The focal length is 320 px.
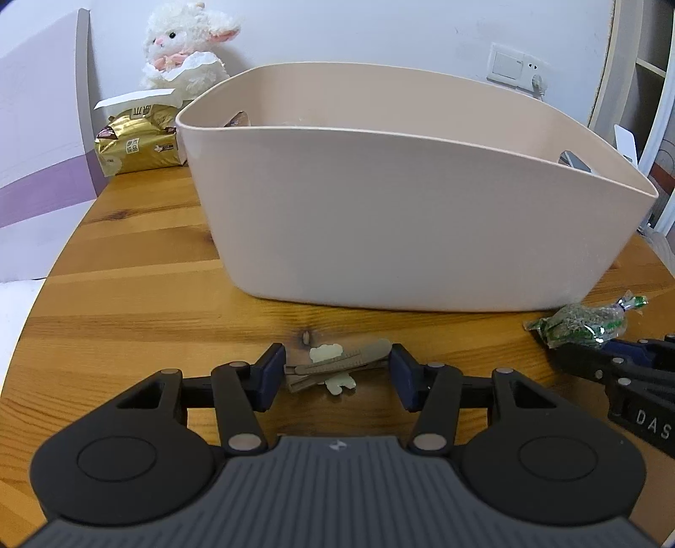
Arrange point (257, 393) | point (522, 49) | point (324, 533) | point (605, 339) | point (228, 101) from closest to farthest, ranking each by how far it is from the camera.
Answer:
point (324, 533), point (257, 393), point (605, 339), point (228, 101), point (522, 49)

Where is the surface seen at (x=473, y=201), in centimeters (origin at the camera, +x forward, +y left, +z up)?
(12.2, -5.7, 3.1)

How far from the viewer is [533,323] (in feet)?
0.61

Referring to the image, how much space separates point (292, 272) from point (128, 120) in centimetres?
35.6

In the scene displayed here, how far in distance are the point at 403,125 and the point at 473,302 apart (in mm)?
198

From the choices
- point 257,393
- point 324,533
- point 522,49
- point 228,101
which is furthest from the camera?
point 522,49

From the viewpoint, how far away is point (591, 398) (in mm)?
149

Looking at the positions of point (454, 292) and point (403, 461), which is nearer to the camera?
point (403, 461)

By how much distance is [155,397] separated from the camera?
3.24 inches

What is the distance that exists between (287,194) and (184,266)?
0.452 feet

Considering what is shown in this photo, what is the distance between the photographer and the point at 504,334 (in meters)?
0.19

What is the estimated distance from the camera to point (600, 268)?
6.13 inches

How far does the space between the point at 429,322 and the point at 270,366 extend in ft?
0.38

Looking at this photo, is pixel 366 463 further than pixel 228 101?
No

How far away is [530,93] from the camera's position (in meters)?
0.55

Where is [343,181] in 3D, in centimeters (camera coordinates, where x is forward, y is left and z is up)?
(12.1, -0.2, 3.7)

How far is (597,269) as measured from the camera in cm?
15.6

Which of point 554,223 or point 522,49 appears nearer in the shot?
point 554,223

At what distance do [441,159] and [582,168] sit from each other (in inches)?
8.12

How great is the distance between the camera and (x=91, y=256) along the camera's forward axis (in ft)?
0.74

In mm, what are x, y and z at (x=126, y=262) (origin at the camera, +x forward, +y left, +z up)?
(224, 180, 10)

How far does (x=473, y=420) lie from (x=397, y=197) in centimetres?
12.1

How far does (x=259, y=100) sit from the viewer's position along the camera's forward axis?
24.3 cm
